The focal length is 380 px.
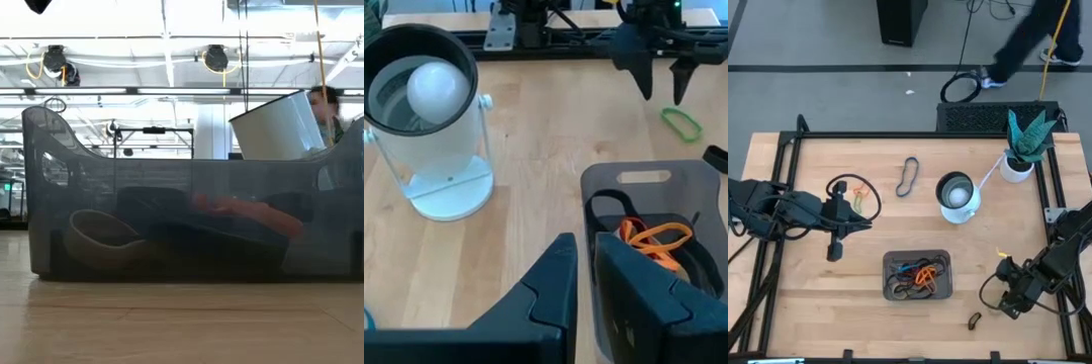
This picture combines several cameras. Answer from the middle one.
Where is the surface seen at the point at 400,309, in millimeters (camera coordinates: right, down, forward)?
(-144, 127, 374)

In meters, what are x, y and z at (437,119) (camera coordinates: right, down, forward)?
(-0.096, -0.056, 0.333)

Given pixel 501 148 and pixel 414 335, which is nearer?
pixel 414 335

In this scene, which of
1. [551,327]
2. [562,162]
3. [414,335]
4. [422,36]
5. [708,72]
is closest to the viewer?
[414,335]

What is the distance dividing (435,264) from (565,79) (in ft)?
1.199

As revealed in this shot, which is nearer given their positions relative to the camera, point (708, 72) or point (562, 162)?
point (562, 162)

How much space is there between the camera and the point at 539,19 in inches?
24.61

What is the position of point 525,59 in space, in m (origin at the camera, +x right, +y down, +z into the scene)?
(-0.037, -0.214, 0.658)

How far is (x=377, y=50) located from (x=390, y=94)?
0.042 m

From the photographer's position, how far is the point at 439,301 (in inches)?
14.91

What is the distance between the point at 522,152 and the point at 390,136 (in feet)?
0.737

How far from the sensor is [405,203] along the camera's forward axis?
0.460 meters

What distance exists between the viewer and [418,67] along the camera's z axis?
360 millimetres

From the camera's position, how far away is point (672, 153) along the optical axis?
501mm

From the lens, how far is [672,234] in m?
0.411

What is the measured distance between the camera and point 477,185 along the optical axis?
46.1 centimetres

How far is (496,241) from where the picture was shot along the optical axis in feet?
1.387

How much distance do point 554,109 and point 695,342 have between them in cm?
53.5

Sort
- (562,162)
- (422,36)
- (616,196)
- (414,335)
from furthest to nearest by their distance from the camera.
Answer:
(562,162) > (616,196) > (422,36) > (414,335)

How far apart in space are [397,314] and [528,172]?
8.75 inches

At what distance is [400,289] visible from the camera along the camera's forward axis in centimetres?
38.8

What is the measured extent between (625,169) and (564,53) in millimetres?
342

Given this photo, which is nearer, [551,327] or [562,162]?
[551,327]
